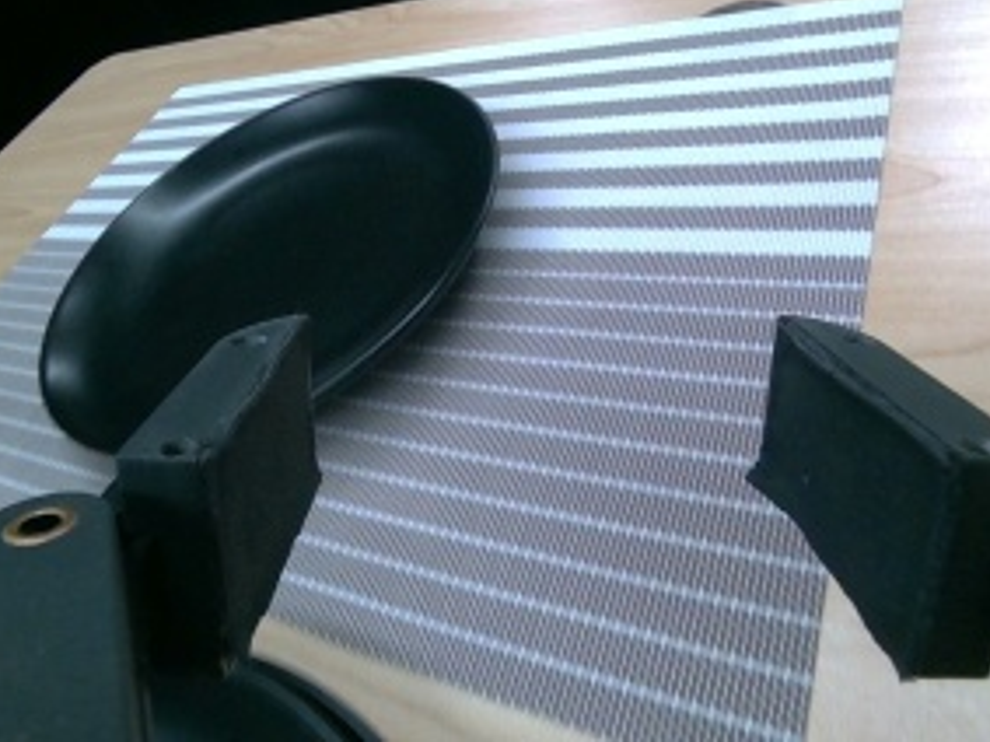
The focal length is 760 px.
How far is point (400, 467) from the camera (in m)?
0.25
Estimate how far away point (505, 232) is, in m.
0.30
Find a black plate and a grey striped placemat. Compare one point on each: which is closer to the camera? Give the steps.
Black plate: at (316, 215), depth ≈ 34.7 cm
Grey striped placemat: at (543, 554), depth ≈ 20.8 cm
Depths: 20.8 < 34.7
Closer: grey striped placemat
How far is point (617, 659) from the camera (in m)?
0.18
